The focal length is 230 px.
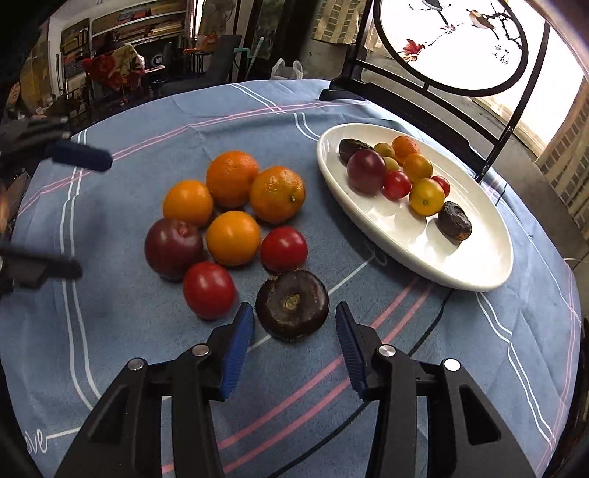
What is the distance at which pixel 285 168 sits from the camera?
0.534ft

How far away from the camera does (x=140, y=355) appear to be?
10.1 centimetres

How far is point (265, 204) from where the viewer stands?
0.156 m

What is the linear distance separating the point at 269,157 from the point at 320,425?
0.782 ft

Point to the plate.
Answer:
(441, 265)

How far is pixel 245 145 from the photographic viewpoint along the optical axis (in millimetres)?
234

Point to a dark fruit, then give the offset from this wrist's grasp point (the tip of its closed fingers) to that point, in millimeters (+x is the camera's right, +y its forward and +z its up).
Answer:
(292, 303), offset (-3, -7, 7)

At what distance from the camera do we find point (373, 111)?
38.9 centimetres

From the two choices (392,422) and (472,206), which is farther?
(472,206)

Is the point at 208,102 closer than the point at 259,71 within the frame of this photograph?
Yes

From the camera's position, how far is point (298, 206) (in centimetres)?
16.5

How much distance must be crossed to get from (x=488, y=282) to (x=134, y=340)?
26.1 cm

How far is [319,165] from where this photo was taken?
0.583 ft

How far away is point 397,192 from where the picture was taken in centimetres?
20.0

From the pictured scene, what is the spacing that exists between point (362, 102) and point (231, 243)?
0.478m

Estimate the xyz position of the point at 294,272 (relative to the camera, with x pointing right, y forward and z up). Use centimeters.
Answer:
(-0.1, 13.2, -1.3)

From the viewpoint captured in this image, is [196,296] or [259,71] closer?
[196,296]

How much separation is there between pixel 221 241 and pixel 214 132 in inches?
6.68

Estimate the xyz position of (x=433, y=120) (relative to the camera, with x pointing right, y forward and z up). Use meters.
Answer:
(0.255, 0.312, 0.242)
